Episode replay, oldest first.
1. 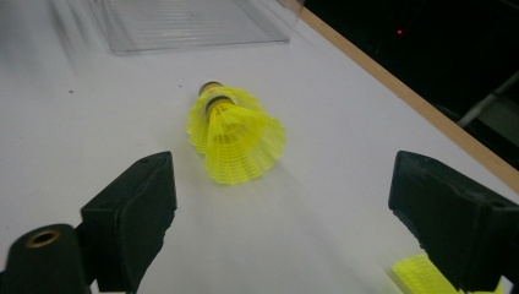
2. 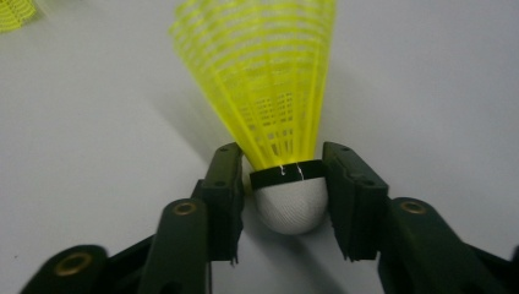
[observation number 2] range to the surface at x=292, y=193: 0.081 m
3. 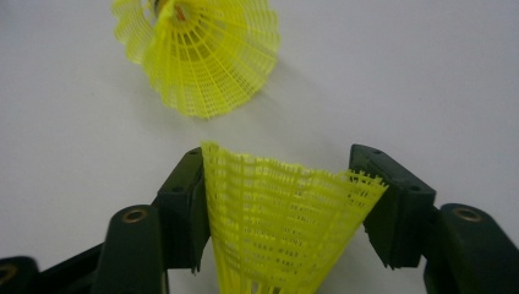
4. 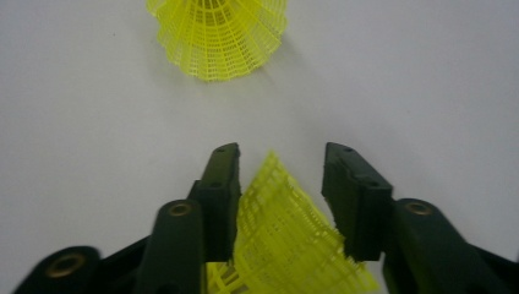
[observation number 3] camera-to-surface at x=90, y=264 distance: 0.065 m
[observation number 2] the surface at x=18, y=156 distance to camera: 0.116 m
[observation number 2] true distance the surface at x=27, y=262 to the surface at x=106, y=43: 0.109 m
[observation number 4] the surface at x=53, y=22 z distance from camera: 0.172 m
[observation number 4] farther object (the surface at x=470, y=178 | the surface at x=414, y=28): The surface at x=414, y=28
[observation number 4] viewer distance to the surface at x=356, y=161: 0.086 m
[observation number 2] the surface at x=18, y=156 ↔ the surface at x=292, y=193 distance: 0.122 m
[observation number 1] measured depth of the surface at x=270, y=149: 0.228 m
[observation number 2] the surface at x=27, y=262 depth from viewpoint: 0.099 m
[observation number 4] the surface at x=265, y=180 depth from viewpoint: 0.128 m
